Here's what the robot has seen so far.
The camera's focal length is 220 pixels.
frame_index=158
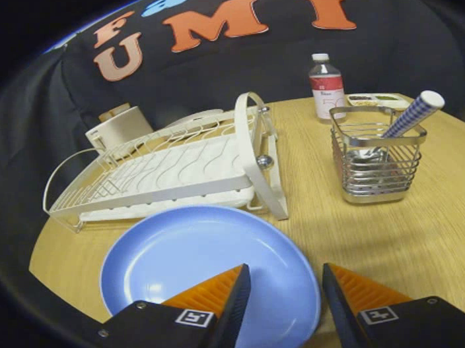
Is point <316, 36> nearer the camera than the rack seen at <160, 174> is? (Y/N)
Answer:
N.
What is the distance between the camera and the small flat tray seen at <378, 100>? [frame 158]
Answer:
41.7 centimeters.
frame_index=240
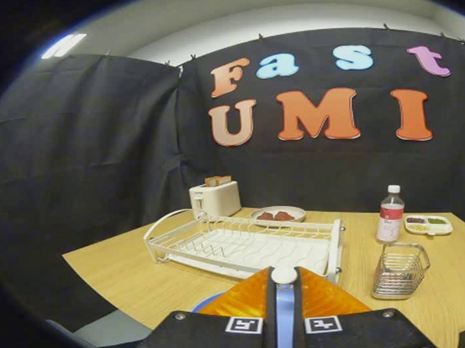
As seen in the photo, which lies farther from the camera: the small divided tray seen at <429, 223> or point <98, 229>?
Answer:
Point <98, 229>.
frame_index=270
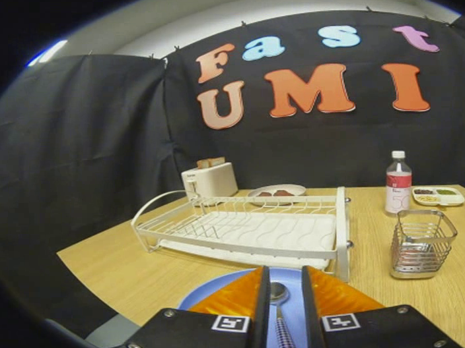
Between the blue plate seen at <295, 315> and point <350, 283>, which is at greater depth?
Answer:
Point <350, 283>.
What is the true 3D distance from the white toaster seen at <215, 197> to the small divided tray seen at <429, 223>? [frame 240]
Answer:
72.7 centimeters.
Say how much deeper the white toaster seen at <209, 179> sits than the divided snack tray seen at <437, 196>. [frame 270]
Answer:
29.6 centimeters.
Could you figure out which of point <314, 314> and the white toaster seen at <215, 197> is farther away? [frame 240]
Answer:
The white toaster seen at <215, 197>.
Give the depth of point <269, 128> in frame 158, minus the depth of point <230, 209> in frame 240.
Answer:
-43.4 centimeters.
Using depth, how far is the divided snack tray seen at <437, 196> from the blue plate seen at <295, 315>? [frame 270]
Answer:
56.7 centimeters.
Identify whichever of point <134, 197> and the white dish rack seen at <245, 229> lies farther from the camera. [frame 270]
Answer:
Point <134, 197>.
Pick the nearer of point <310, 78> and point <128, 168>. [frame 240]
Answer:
Point <310, 78>.
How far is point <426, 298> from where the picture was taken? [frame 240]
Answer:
18.1 centimeters.
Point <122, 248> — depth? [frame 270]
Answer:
48.8 centimeters.
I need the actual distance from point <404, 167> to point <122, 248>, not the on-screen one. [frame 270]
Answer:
72.4 centimeters.
